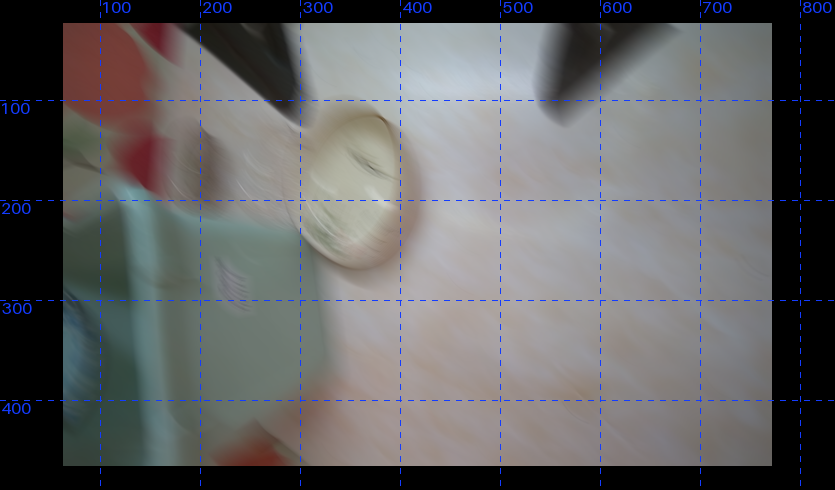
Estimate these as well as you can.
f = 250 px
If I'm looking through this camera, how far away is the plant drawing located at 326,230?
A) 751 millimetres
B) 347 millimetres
B
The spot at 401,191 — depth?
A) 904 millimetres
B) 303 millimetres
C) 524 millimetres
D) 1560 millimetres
B
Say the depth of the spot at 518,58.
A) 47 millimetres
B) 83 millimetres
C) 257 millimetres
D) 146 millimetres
C
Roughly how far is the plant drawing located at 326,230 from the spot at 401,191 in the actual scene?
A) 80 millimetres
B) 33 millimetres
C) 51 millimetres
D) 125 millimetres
D
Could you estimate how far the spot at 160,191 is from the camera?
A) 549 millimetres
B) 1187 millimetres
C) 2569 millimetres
A
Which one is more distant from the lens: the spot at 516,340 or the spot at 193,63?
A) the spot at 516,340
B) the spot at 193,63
B
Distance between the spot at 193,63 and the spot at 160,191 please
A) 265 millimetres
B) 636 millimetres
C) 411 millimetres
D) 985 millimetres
A
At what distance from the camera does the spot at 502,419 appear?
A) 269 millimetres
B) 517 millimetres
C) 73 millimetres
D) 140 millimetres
A
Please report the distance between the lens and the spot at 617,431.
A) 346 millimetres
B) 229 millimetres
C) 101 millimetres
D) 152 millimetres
B
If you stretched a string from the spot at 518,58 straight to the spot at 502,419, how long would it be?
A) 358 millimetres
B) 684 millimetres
A
